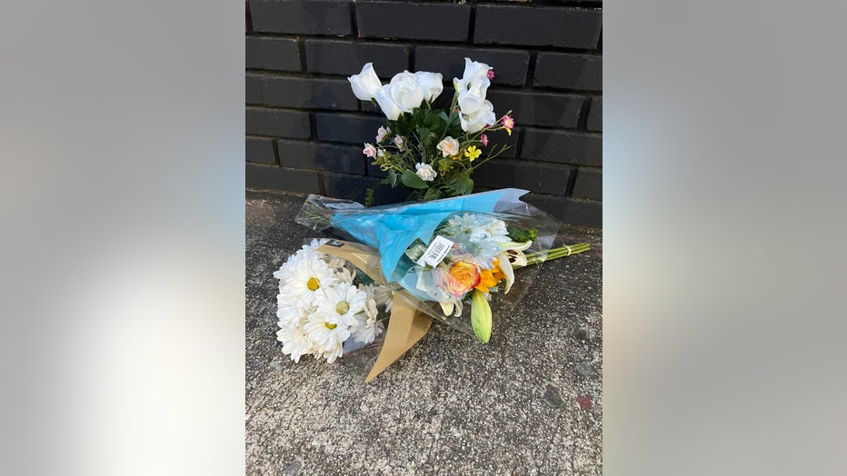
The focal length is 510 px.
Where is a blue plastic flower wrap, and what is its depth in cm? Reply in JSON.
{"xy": [447, 250], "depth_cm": 81.2}
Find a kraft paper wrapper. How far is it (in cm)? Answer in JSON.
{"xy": [401, 305], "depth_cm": 86.4}
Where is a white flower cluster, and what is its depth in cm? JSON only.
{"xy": [429, 91], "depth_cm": 86.0}
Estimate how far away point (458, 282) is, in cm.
81.7
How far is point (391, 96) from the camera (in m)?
0.85
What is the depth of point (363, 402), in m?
0.83
